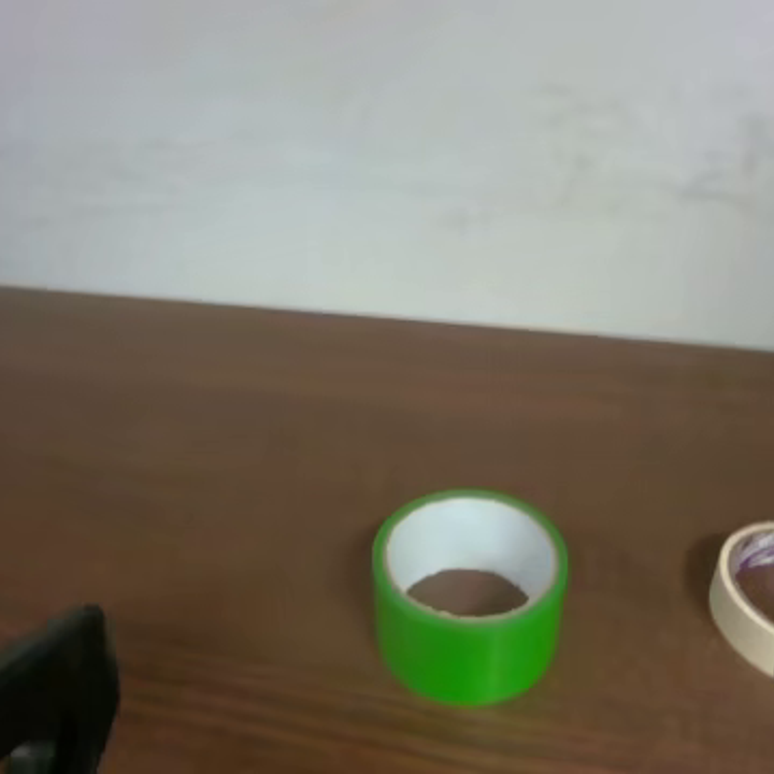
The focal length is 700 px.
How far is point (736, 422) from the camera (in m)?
0.511
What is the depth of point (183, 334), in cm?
61.8
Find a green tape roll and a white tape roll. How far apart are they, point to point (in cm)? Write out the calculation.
Green tape roll: pixel (467, 658), depth: about 29.0 cm
White tape roll: pixel (772, 545), depth: about 37.8 cm
Offset in the image plane: about 17.0 cm
Depth offset = 37.8 - 29.0 = 8.8 cm
Total distance = sqrt(offset in the image plane^2 + depth offset^2) = sqrt(17.0^2 + 8.8^2) = 19.1 cm
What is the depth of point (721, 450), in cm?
48.0
